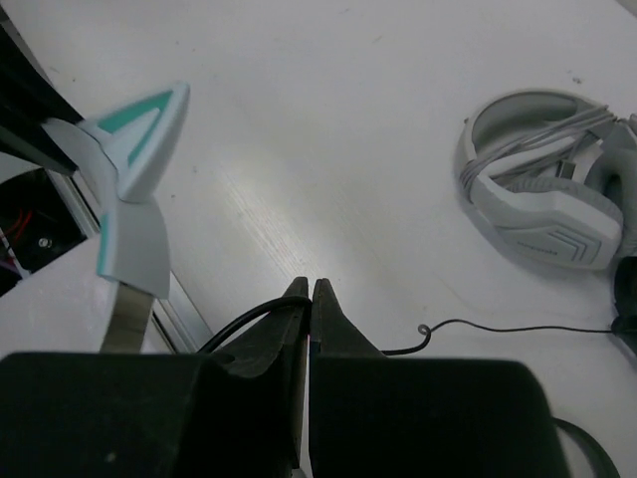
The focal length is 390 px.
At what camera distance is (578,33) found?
0.53 meters

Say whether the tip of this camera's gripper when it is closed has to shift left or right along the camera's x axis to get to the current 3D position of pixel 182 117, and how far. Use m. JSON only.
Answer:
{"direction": "left", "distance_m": 0.050}

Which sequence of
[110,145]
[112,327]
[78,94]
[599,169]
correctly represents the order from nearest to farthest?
[112,327]
[110,145]
[599,169]
[78,94]

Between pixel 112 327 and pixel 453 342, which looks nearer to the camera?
pixel 112 327

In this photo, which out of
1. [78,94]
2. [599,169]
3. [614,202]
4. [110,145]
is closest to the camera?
[110,145]

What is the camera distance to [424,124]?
0.48 metres

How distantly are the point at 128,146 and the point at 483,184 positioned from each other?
0.34 m

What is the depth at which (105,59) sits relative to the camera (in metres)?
0.50

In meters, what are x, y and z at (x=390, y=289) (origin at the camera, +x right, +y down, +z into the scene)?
(0.068, 0.057, 0.422)

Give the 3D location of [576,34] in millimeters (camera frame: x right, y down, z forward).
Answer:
(340, -275, 525)

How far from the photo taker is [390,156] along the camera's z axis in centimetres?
46.8

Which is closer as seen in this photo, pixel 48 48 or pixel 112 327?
pixel 112 327

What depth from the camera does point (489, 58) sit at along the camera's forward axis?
0.51m

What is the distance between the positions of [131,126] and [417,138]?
382 mm

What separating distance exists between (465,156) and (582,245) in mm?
140

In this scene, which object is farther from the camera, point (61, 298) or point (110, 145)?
point (61, 298)

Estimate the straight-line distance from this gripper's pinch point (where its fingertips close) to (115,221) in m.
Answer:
0.07

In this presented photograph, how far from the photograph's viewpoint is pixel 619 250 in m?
0.38

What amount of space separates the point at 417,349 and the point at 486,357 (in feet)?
0.24

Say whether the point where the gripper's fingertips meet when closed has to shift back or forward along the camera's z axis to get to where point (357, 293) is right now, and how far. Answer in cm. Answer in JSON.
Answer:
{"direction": "forward", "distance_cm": 27.1}

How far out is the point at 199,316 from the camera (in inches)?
16.21

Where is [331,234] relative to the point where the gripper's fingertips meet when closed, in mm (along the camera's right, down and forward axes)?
(11, -21, 289)

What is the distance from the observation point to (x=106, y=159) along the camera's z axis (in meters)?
0.15

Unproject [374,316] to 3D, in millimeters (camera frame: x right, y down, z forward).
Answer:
(50, 84, 413)

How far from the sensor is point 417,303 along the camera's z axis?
1.371 feet

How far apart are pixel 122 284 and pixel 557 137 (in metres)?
0.45

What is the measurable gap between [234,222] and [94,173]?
0.959 ft
